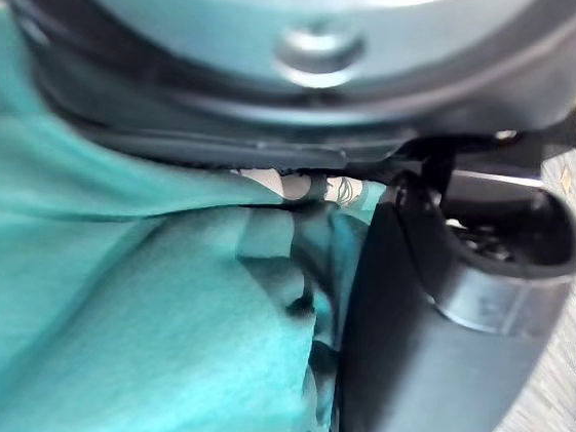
Query: Depth-wise, the surface at [490, 39] or the surface at [120, 165]: which comes first? Reply in plain English.
Result: It looks like the surface at [490, 39] is nearer.
Query: What's the range from the camera to the surface at [149, 206]? Round it. Reply in plain English.
Result: Estimated at 7 centimetres.
Query: Say the depth of the surface at [205, 282]. Round it. Reply in plain English.
Result: The depth is 6 centimetres.
Query: Please give distance of the surface at [490, 39] from the surface at [205, 282]. Round it. Reply in plain English.
Result: 6 centimetres or so.
Query: What's the distance from my viewpoint to the surface at [8, 430]? Round it. Reply in plain English.
Result: I'd estimate 5 centimetres.
